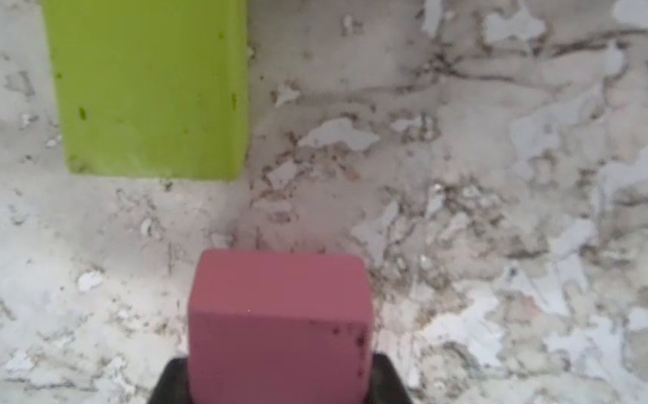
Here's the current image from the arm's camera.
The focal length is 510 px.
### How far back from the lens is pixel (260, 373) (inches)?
About 3.2in.

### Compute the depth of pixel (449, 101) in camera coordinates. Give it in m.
About 0.094m.

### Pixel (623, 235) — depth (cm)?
About 11.0cm.

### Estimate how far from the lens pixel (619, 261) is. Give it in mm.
About 113mm.

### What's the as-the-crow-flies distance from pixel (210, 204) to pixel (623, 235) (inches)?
About 3.2in.

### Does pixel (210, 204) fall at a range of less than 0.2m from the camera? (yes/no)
Yes.

